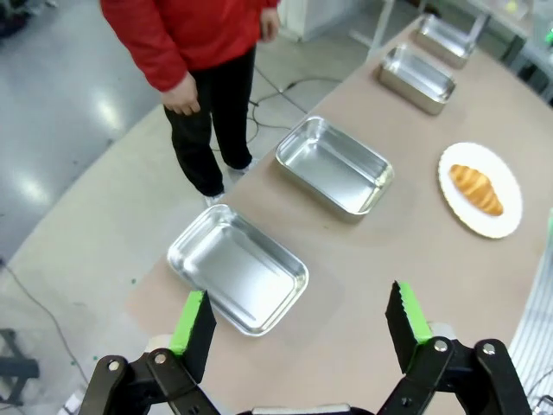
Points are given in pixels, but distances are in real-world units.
the point at [282, 180] to the point at [60, 204] dist: 155.0 cm
deeper object, the point at [282, 180] vs the point at [185, 150]: the point at [185, 150]
nearer the camera, the point at [402, 333] or the point at [462, 218]: the point at [402, 333]
